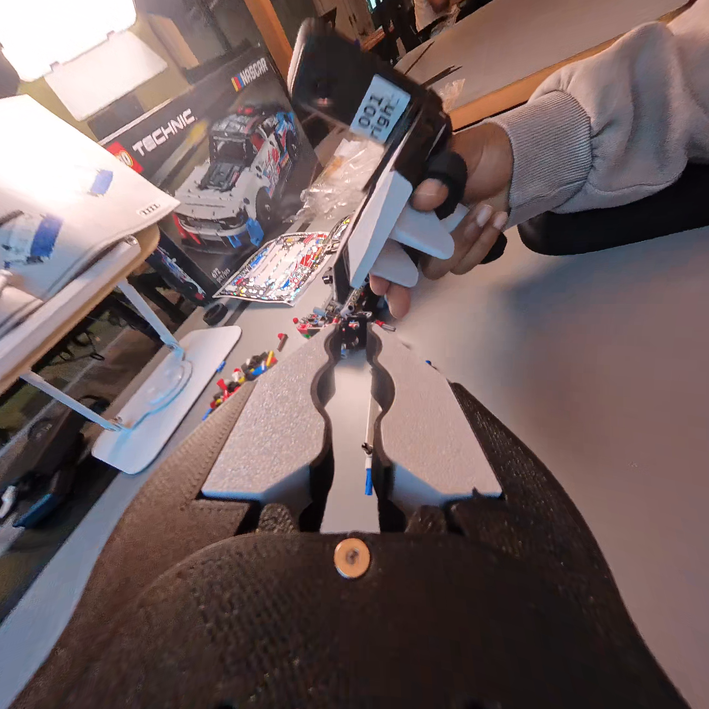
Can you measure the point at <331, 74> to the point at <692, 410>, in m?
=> 0.290 m
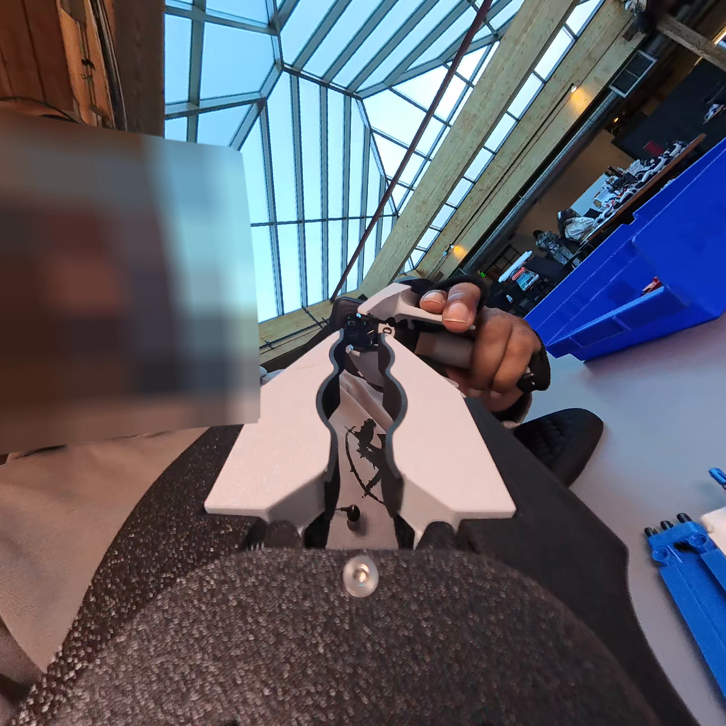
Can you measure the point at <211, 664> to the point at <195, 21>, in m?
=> 4.953 m
